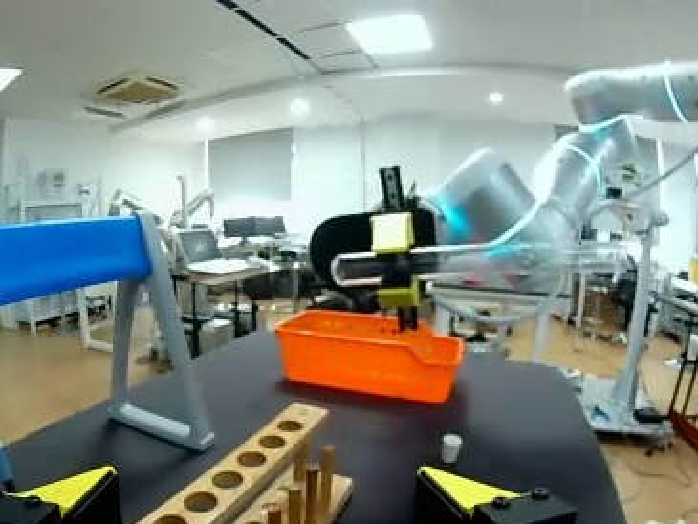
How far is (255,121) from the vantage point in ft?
17.375

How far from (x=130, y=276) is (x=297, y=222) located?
5.563 meters

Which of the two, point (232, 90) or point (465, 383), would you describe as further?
point (232, 90)

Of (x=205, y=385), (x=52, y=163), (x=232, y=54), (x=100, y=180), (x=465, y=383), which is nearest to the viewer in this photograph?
(x=205, y=385)

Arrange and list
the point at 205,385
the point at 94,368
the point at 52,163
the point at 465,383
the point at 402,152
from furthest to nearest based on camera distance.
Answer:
1. the point at 402,152
2. the point at 52,163
3. the point at 94,368
4. the point at 465,383
5. the point at 205,385

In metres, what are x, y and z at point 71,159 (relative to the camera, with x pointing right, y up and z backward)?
(-3.355, 1.444, -4.138)

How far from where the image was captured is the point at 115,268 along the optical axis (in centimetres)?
35.2

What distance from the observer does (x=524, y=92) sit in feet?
12.615

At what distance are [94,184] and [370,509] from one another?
17.742ft

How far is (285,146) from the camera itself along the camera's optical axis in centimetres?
578.8

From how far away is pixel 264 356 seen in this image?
74.7 cm

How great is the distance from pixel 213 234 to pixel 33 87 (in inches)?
103.78

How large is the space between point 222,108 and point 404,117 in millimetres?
2336

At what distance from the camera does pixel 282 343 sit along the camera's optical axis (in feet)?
2.050

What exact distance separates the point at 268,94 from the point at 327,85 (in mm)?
680

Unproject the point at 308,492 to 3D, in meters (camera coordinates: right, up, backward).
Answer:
(-0.025, -0.176, -0.276)

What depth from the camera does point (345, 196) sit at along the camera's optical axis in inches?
220.83

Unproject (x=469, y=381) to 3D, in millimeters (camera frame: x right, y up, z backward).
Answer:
(214, -197, -662)

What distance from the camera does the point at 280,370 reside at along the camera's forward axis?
2.228 feet

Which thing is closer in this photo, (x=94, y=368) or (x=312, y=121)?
(x=94, y=368)

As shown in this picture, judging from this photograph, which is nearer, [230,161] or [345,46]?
[345,46]

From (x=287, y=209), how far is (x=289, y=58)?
8.861 ft

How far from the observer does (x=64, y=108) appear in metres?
3.629
